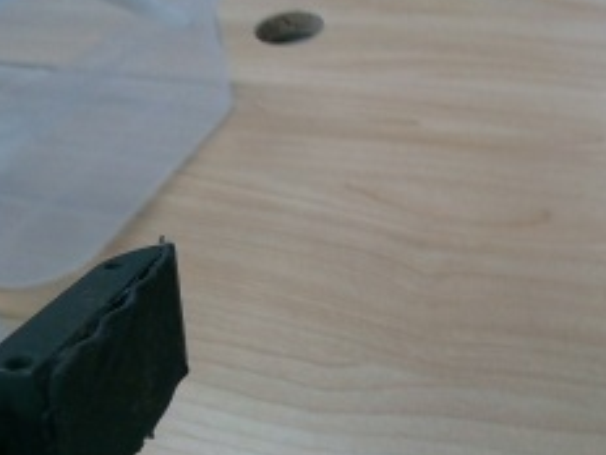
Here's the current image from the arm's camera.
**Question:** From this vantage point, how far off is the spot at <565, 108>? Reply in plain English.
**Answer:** The depth is 30.7 cm.

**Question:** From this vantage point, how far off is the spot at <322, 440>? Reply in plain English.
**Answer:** The depth is 19.8 cm.

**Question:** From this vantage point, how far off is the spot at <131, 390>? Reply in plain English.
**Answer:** The depth is 7.9 cm.

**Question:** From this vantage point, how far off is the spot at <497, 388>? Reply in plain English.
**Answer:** The depth is 19.9 cm.

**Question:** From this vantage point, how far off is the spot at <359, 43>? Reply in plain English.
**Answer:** The depth is 39.1 cm.

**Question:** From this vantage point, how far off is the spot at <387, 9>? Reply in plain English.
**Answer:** The depth is 42.1 cm.

